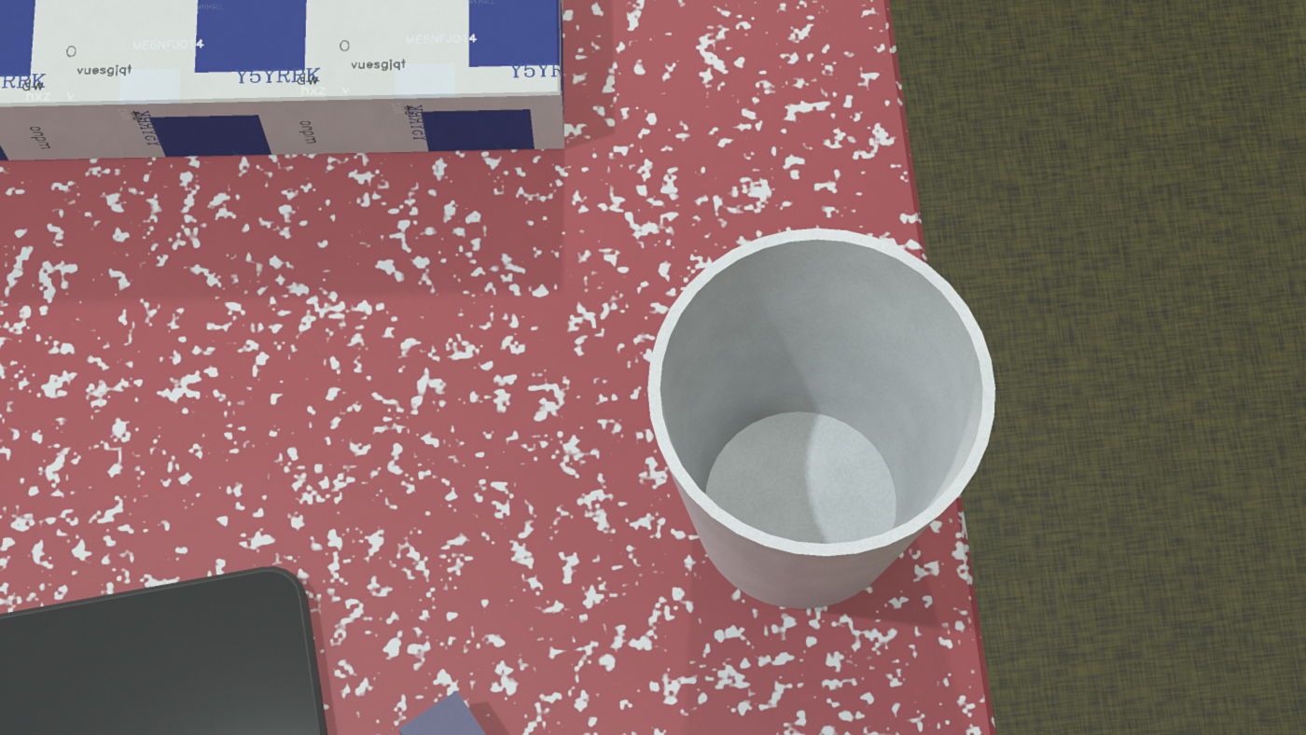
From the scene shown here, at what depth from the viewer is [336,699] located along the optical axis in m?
0.70

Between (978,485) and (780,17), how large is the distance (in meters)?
0.95

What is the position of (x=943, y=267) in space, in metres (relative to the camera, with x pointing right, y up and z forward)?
(0.199, 0.069, 1.747)

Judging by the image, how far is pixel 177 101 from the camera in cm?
72.5

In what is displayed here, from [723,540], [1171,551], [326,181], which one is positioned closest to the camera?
[723,540]

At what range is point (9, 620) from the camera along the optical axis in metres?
0.70

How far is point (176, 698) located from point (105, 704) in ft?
0.06

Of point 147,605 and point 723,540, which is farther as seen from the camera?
point 147,605

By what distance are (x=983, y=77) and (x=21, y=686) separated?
120.8 cm

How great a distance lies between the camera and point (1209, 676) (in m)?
1.65

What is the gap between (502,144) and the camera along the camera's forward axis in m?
0.76

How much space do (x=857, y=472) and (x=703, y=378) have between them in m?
0.07

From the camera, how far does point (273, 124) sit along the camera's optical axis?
73.9cm

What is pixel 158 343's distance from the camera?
0.74 m

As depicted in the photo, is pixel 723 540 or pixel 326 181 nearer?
pixel 723 540

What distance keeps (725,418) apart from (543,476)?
0.184 ft

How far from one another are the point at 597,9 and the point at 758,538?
225 mm

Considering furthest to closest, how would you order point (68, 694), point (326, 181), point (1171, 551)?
point (1171, 551) > point (326, 181) > point (68, 694)

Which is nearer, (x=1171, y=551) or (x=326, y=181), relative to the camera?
(x=326, y=181)

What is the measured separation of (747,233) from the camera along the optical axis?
75.1cm

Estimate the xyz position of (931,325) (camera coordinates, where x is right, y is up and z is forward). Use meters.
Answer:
(0.071, 0.011, 0.651)

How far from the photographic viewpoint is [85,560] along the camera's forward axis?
0.72 m

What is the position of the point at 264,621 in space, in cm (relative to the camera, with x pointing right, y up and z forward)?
(-10.7, -7.0, 70.3)
